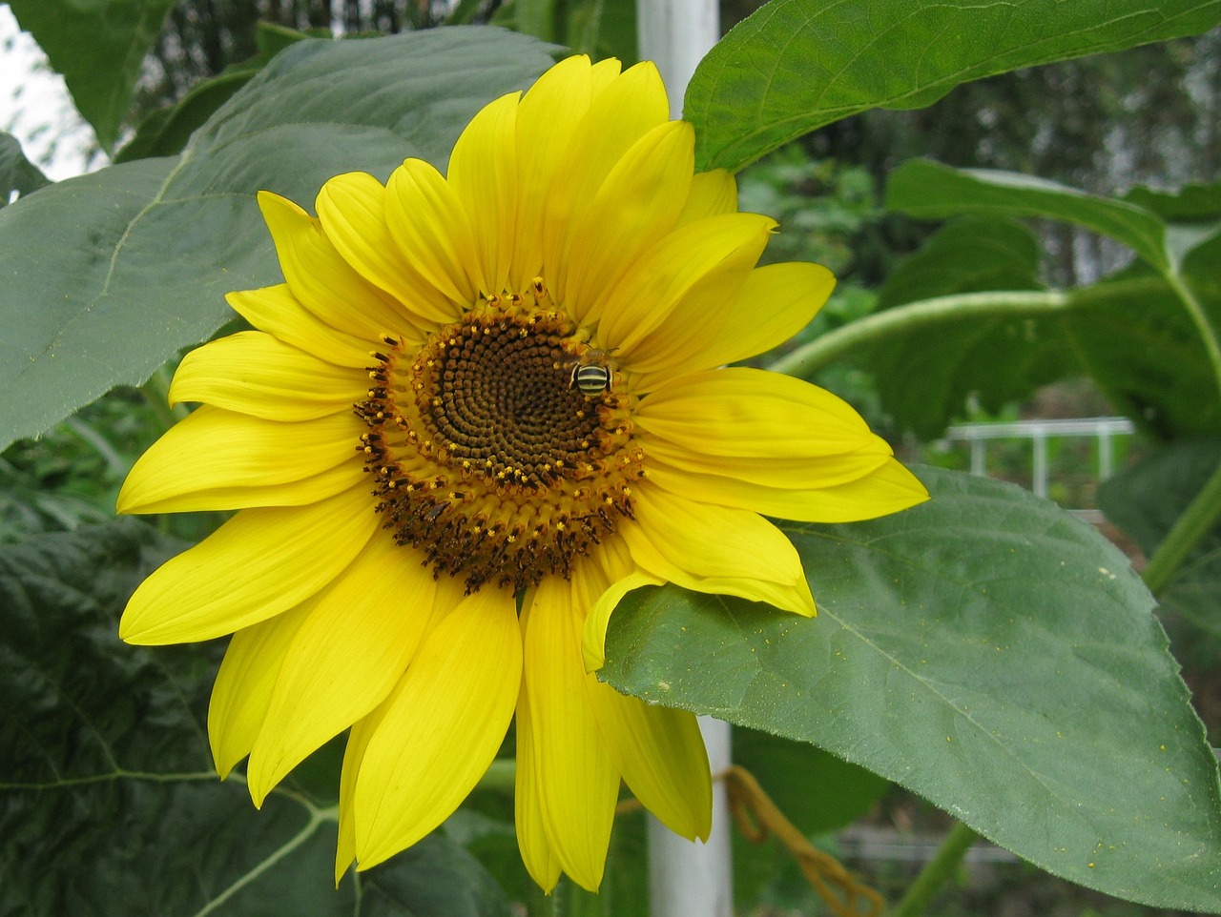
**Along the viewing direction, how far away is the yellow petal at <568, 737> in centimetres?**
30.4 centimetres

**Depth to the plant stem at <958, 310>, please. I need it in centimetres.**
41.0 centimetres

